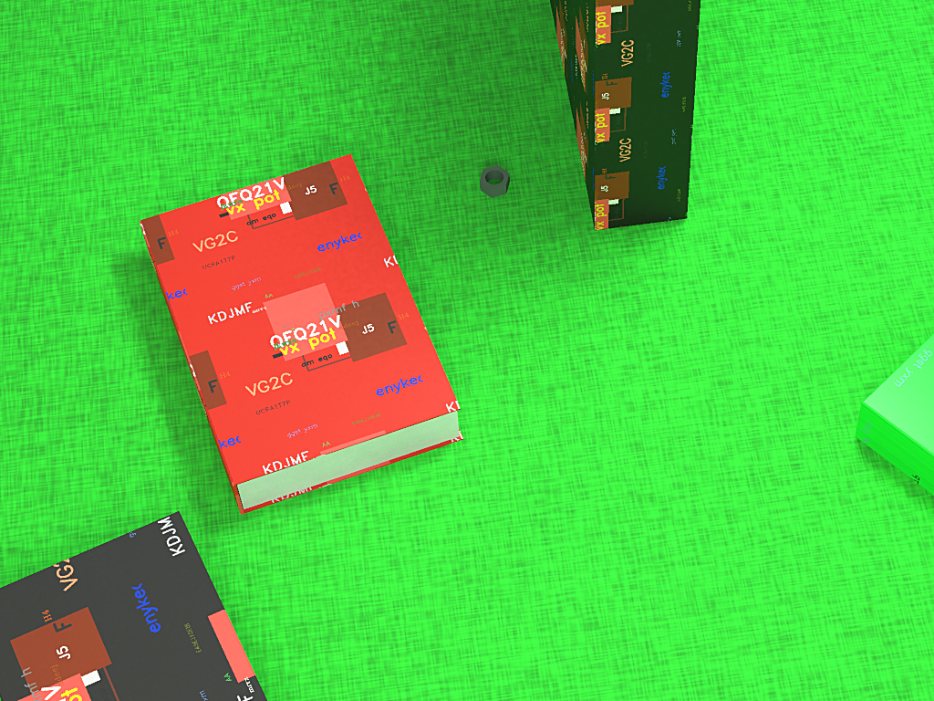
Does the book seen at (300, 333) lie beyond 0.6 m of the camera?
Yep.

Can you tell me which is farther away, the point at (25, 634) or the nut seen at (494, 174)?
nut seen at (494, 174)

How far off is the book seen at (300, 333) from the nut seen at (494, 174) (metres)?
0.170

